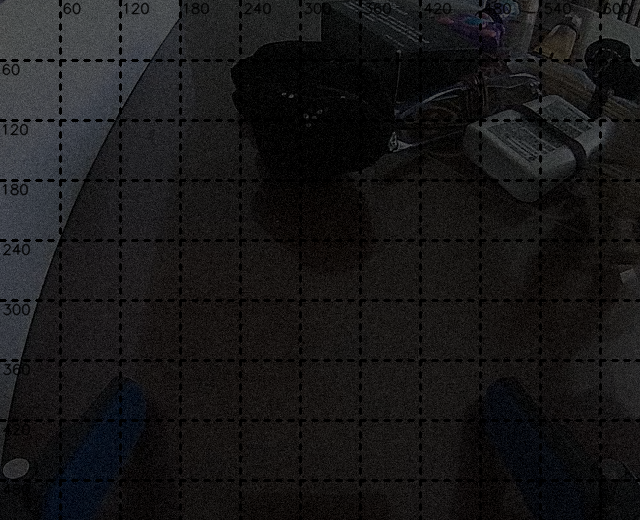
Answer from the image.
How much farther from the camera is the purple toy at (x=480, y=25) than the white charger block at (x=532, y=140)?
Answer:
9.5 centimetres
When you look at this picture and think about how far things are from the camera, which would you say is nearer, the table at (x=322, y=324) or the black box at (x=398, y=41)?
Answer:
the table
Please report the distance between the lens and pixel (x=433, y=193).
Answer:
16.7 centimetres
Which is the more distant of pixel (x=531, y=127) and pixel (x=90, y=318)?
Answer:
pixel (x=531, y=127)
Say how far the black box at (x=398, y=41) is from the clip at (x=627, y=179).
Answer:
13.6 centimetres
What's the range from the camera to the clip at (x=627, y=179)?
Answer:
10.8 centimetres
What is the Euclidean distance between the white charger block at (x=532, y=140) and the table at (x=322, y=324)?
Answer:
13.3 centimetres
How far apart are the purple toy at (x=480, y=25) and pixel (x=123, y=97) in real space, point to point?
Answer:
26.6 centimetres
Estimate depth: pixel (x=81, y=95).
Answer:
16.1 centimetres
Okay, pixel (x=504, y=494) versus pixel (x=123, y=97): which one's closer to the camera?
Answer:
pixel (x=504, y=494)
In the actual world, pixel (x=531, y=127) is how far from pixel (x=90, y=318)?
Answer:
21.3 centimetres
